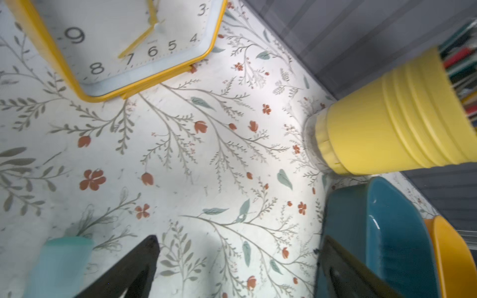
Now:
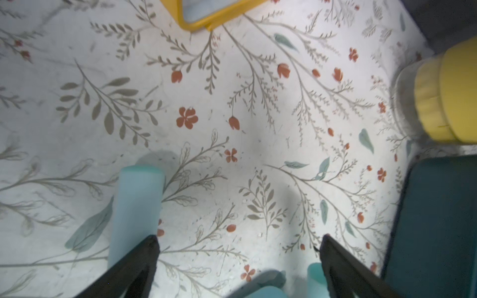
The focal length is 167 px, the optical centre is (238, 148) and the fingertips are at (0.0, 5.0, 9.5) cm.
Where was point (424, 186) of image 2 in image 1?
[335, 214]
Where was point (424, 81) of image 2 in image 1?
[320, 128]
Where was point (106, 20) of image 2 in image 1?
[6, 96]
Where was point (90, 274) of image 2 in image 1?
out of view
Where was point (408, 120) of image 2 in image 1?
[319, 158]
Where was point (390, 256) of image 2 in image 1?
[317, 287]
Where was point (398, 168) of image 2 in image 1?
[317, 199]
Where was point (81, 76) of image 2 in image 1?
out of view
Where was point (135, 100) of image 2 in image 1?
[30, 169]
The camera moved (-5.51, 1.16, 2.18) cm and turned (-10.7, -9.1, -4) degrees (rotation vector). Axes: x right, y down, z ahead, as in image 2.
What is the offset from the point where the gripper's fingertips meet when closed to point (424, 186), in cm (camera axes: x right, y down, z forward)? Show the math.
Same point in image 1: (335, 214)
Lens distortion: small
Without the rotation = (335, 214) rotated by (10.7, 9.1, 4) degrees = (363, 193)
Disparity in x = 363 − 424 = -61 px
Pixels from centre = 363 − 238 = 125 px
Depth = (focal length × move right − pixels from centre × move ahead) / disparity = (167 × (-5.51) − 125 × 2.18) / (-61) = (-920.17 − 272.5) / (-61) = -1192.67 / (-61) = 19.6 cm
Right of the camera ≈ 21.9 cm
Down from the camera ≈ 4.1 cm
Offset = (right, down, depth) − fingertips = (21.9, 4.1, 19.6) − (0.0, 5.0, 9.5) = (21.9, -0.9, 10.1) cm
Between the fingers? no
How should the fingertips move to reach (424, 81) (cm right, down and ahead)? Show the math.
Same point in image 1: (320, 128)
Lens distortion: small
Without the rotation = (320, 128) rotated by (10.7, 9.1, 4) degrees = (363, 99)
Disparity in x = 363 − 424 = -61 px
Pixels from centre = 363 − 238 = 125 px
Depth = (focal length × move right − pixels from centre × move ahead) / disparity = (167 × (-5.51) − 125 × 2.18) / (-61) = (-920.17 − 272.5) / (-61) = -1192.67 / (-61) = 19.6 cm
Right of the camera ≈ 21.9 cm
Down from the camera ≈ -7.4 cm
Offset = (right, down, depth) − fingertips = (21.9, -7.4, 19.6) − (0.0, 5.0, 9.5) = (21.9, -12.4, 10.1) cm
Between the fingers? no
